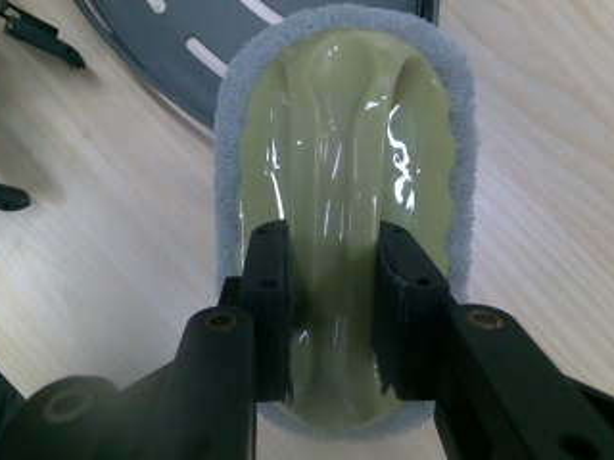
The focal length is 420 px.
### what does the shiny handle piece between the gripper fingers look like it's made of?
it looks like smooth, glossy plastic.

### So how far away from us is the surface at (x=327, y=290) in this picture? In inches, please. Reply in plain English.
Roughly 3.8 inches.

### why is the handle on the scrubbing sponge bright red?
it isn't red, the handle is a yellowish green.

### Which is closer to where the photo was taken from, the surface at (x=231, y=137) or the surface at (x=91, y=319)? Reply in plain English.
The surface at (x=231, y=137) is nearer the lens.

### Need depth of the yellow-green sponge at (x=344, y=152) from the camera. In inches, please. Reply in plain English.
Maybe 3.8 inches.

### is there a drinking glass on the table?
no, there's no drinking glass in view.

